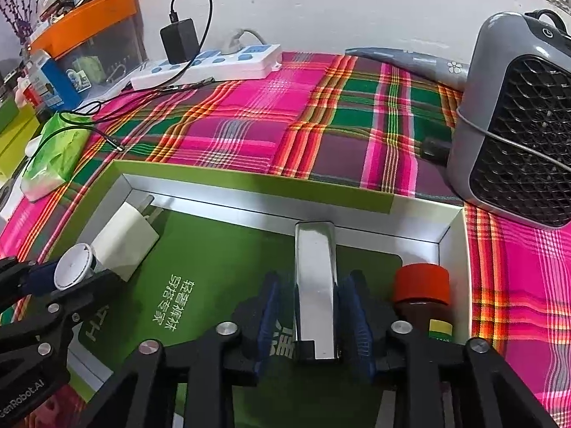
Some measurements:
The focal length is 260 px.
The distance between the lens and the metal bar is 12.2 cm.
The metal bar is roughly 2.0 cm across.
